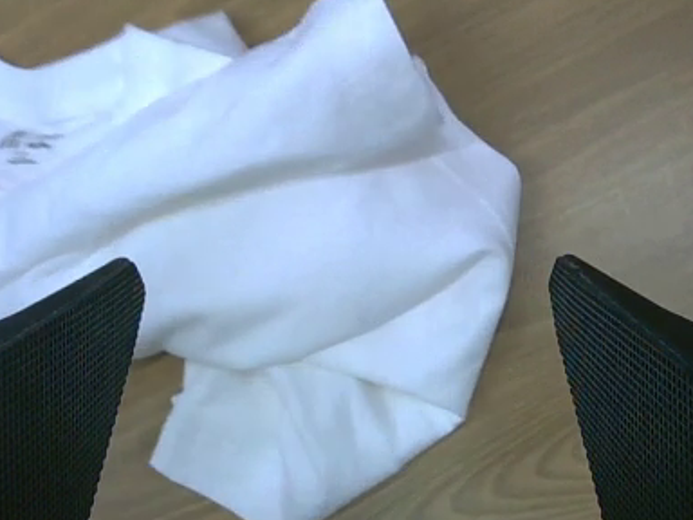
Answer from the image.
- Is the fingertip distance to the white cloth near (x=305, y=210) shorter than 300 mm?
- yes
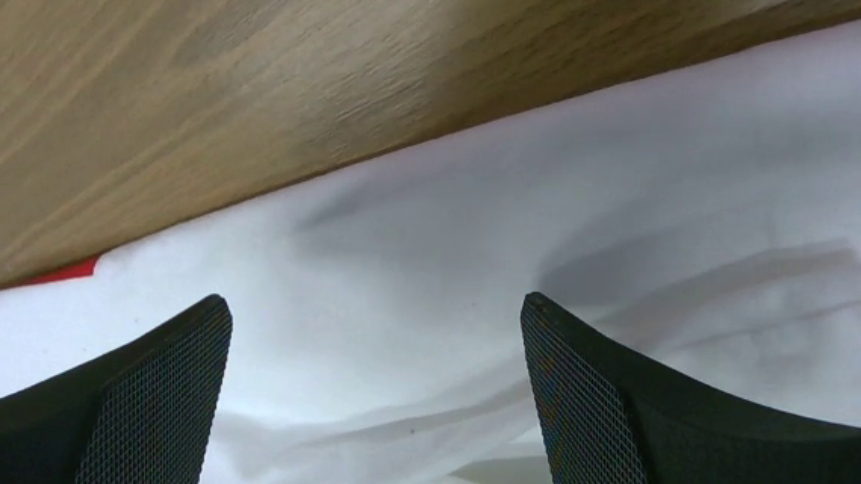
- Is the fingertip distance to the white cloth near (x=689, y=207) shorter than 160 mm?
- yes
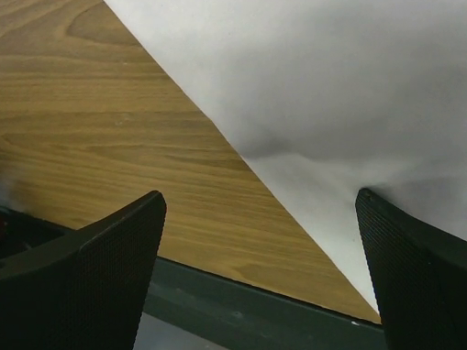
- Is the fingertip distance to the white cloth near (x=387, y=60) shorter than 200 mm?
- yes
